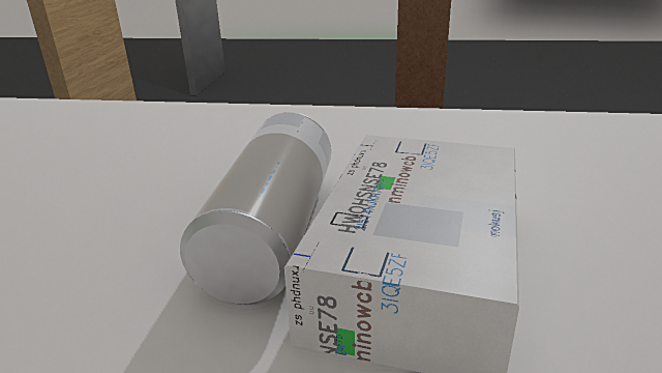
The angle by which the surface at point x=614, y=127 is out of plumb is 90 degrees.
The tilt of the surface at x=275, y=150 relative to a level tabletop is 11 degrees.
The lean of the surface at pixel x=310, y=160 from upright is 34 degrees.
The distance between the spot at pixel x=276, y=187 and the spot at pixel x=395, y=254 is 7.4 cm.
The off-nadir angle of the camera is 62 degrees.
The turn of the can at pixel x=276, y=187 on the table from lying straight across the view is 81 degrees.
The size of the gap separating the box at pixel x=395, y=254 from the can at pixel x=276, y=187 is 0.7 cm.
